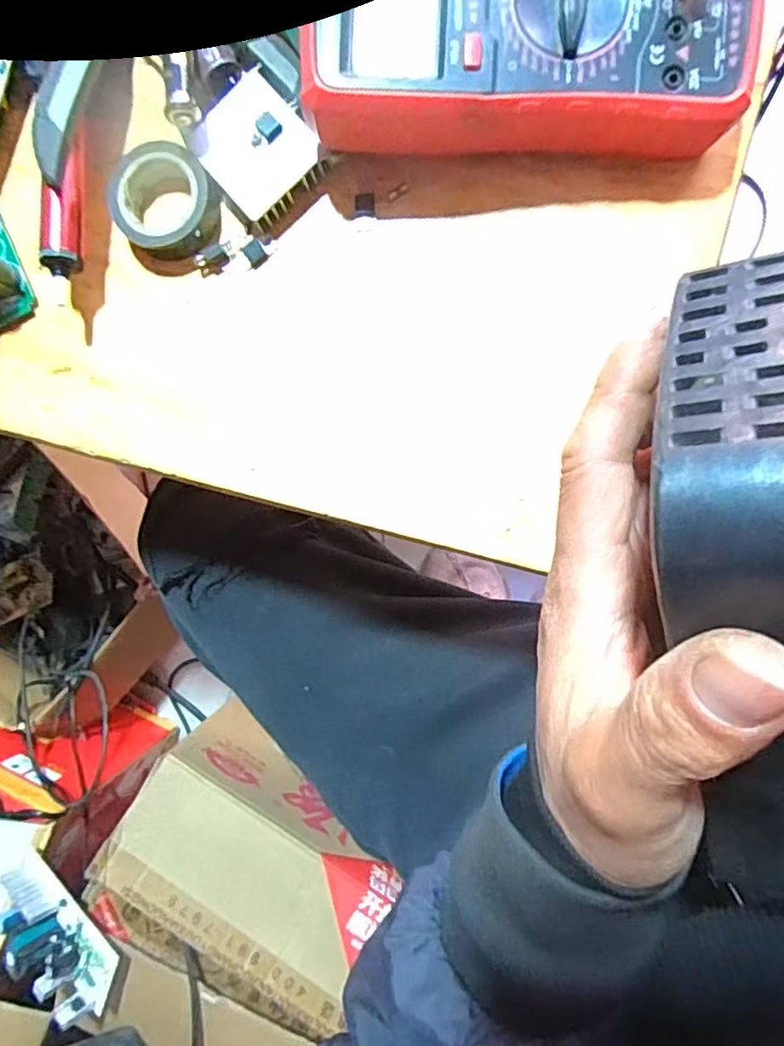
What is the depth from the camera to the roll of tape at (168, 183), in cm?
30.9
